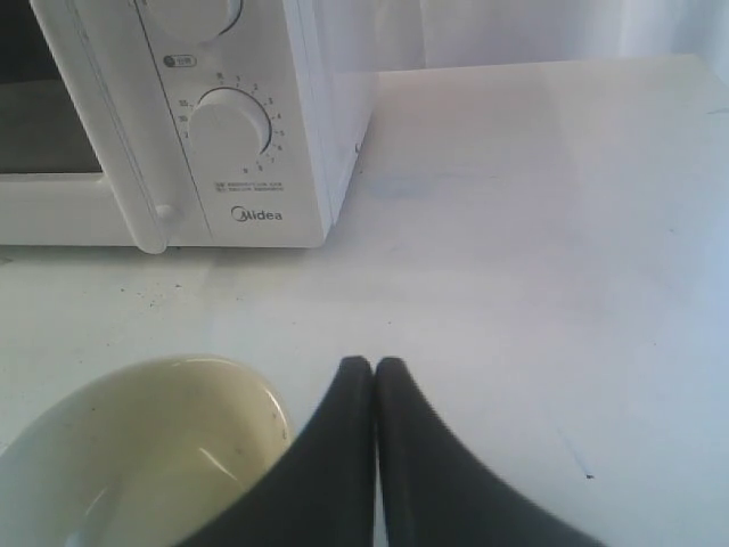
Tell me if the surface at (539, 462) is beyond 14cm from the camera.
yes
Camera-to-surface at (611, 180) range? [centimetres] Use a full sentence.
In camera coordinates, the surface at (611, 180) has a depth of 49.2cm.
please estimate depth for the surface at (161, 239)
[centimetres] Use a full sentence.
The estimated depth of the surface at (161, 239) from the camera is 41.1cm.
